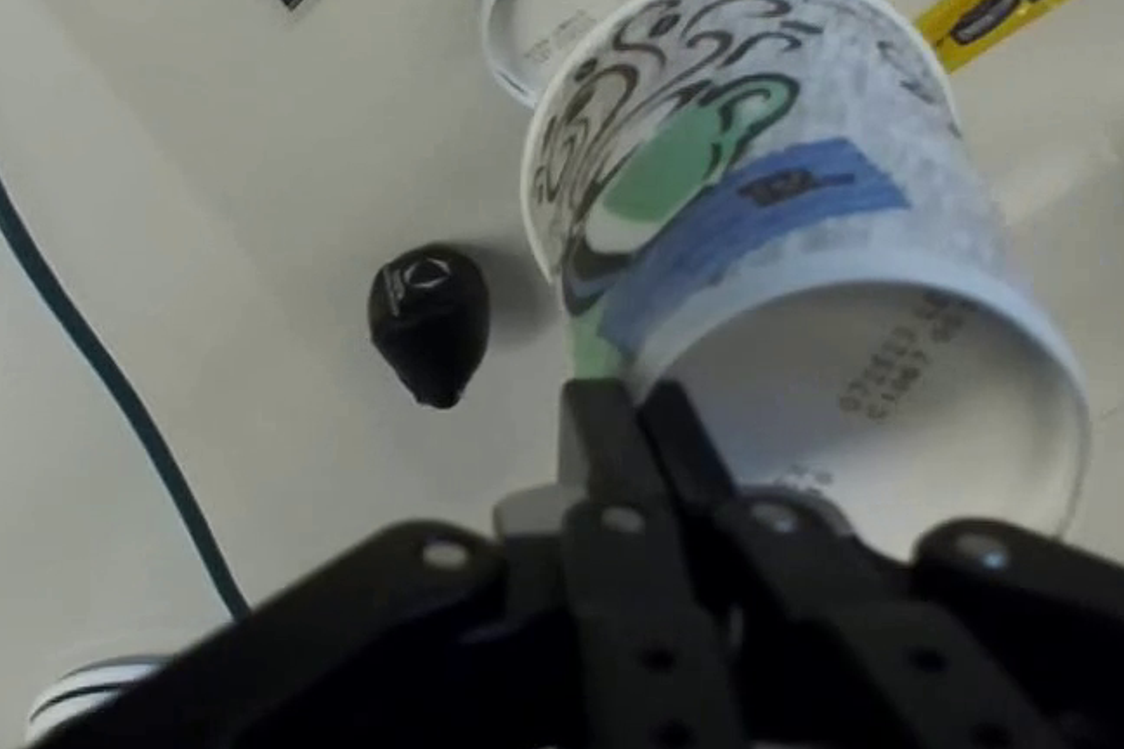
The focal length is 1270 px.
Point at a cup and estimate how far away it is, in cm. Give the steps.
Location: (762, 212)
Opposite edges: (601, 375), (991, 198)
Apparent size = sqrt((991 - 601)**2 + (375 - 198)**2) = 428 px
Actual size ~ 6.2 cm
Depth = focal length * actual size / apparent size = 1270 * 6.2 / 428 = 18.4 cm
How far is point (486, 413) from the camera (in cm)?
66.5
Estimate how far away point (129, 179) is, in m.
0.568
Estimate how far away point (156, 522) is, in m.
0.759
